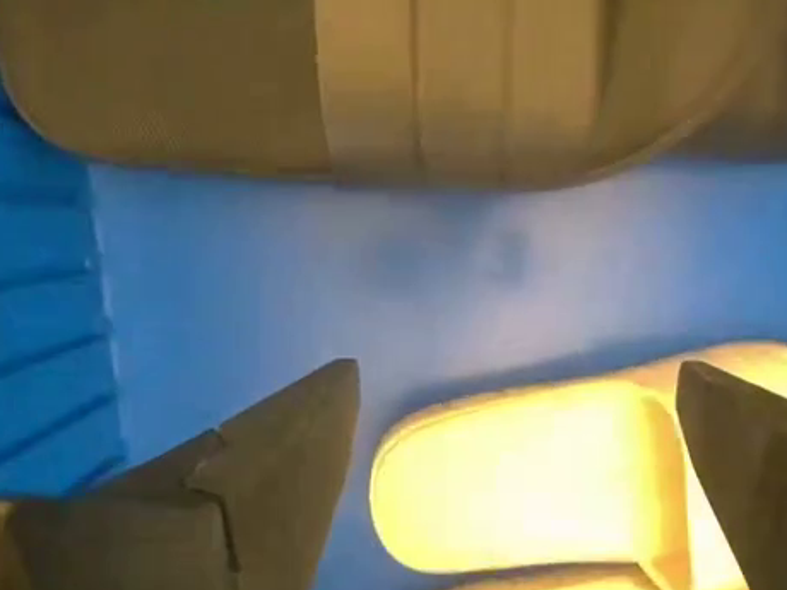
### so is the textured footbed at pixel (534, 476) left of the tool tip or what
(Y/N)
N

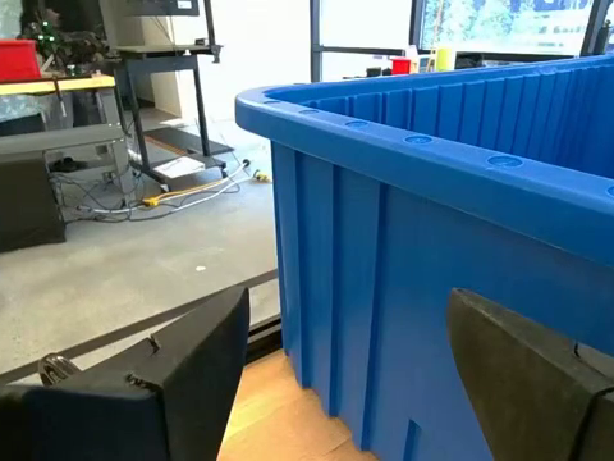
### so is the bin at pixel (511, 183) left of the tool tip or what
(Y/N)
N

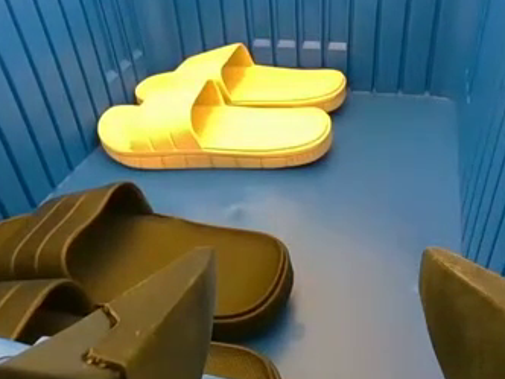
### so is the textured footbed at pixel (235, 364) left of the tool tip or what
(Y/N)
Y

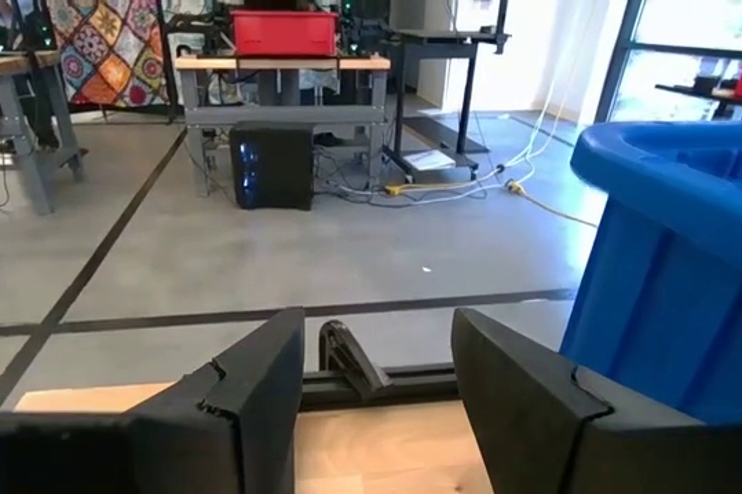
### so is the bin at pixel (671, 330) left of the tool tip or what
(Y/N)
N

